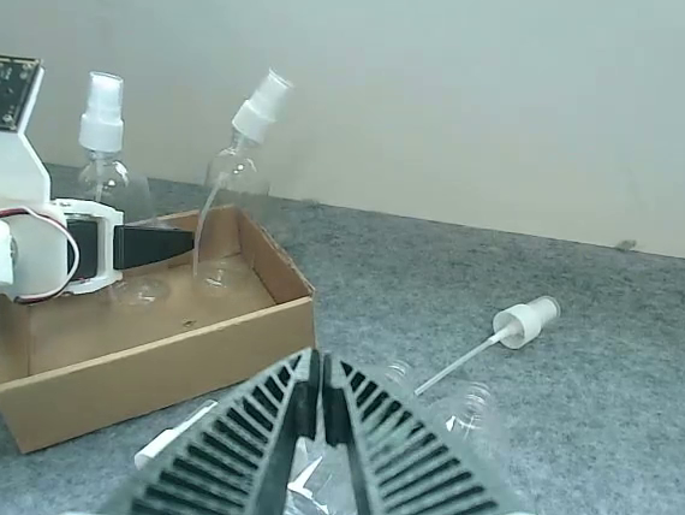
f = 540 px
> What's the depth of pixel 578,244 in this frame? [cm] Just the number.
41.3
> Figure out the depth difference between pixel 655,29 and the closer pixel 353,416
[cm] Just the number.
23.4
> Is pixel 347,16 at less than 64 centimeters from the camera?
yes
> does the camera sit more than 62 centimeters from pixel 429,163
no
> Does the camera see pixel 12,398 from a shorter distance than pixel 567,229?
yes
